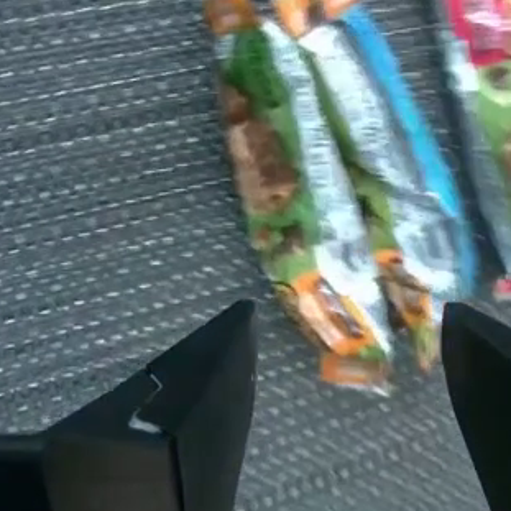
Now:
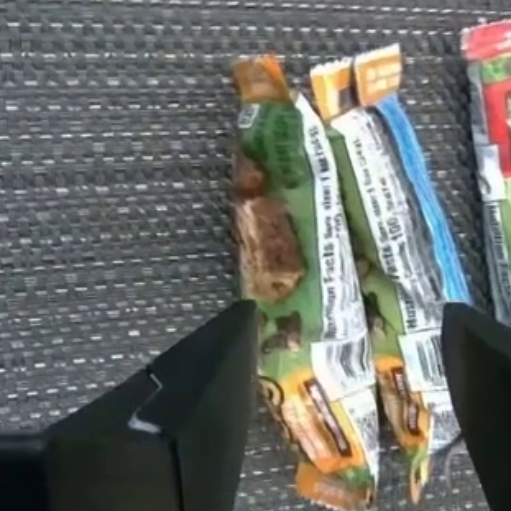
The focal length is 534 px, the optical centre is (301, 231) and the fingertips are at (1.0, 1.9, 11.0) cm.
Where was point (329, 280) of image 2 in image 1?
[322, 186]
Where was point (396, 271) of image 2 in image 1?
[382, 171]
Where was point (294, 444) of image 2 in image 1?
[313, 336]
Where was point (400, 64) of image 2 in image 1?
out of view
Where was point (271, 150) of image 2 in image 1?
[249, 74]
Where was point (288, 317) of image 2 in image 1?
[290, 226]
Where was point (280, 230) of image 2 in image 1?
[270, 147]
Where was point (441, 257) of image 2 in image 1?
[422, 152]
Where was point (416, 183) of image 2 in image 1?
[390, 87]
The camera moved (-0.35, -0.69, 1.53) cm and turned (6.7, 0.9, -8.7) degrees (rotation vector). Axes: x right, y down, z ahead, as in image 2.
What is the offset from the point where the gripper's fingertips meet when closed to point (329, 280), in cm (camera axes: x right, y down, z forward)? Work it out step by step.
In image 1: (322, 186)
Lens distortion: small
With the camera's turn undone = (322, 186) rotated by (-6.7, -0.9, 8.7) degrees = (315, 251)
Parallax in y = 251 − 280 = -29 px
Pixels from centre = 251 − 231 = 20 px
Depth = (focal length × move down − pixels from centre × move ahead) ÷ parallax = (534 × (-0.69) − 20 × 1.53) ÷ (-29) = (-368.46 − 30.6) ÷ (-29) = -399.06 ÷ (-29) = 13.8 cm
Right of the camera = (x − centre x) × depth ÷ focal length = (329 − 301) × 13.8 ÷ 534 = 0.7 cm
Down from the camera = (y − centre y) × depth ÷ focal length = (280 − 231) × 13.8 ÷ 534 = 1.3 cm
From the fingertips = (right, down, depth) − fingertips = (0.7, 1.3, 13.8) − (1.0, 1.9, 11.0) = (-0.3, -0.6, 2.8) cm
Between the fingers? no
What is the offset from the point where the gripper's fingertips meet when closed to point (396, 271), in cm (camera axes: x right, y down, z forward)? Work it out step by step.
In image 1: (382, 171)
Lens distortion: small
With the camera's turn undone = (382, 171) rotated by (-6.7, -0.9, 8.7) degrees = (376, 246)
Parallax in y = 246 − 271 = -25 px
Pixels from centre = 246 − 231 = 15 px
Depth = (focal length × move down − pixels from centre × move ahead) ÷ parallax = (534 × (-0.69) − 15 × 1.53) ÷ (-25) = (-368.46 − 22.95) ÷ (-25) = -391.41 ÷ (-25) = 15.7 cm
Right of the camera = (x − centre x) × depth ÷ focal length = (396 − 301) × 15.7 ÷ 534 = 2.8 cm
Down from the camera = (y − centre y) × depth ÷ focal length = (271 − 231) × 15.7 ÷ 534 = 1.2 cm
From the fingertips = (right, down, depth) − fingertips = (2.8, 1.2, 15.7) − (1.0, 1.9, 11.0) = (1.8, -0.7, 4.7) cm
Between the fingers? no
